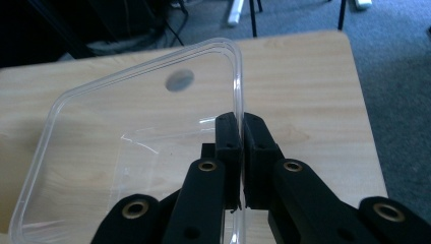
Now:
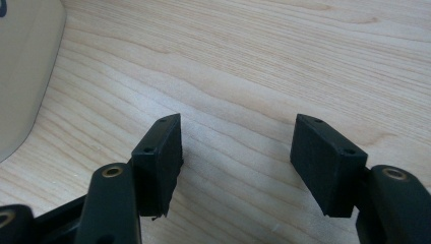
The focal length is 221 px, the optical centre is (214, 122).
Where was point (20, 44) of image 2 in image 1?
out of view
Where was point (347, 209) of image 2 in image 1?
on the gripper
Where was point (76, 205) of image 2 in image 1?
on the gripper
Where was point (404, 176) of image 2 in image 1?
on the gripper
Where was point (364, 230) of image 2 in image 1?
on the gripper
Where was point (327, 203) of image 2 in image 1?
on the gripper
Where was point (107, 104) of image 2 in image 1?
out of view
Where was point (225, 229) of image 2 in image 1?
out of view
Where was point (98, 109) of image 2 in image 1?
out of view
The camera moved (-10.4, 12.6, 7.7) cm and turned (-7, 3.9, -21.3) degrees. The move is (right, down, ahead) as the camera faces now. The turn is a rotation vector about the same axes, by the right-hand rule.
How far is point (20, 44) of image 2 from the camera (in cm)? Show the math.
In image 1: out of view, so can't triangulate
Estimated depth ≈ 11.5 cm
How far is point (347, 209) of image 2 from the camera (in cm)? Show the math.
In image 1: it moves with the camera, so can't triangulate
Estimated depth ≈ 7.0 cm
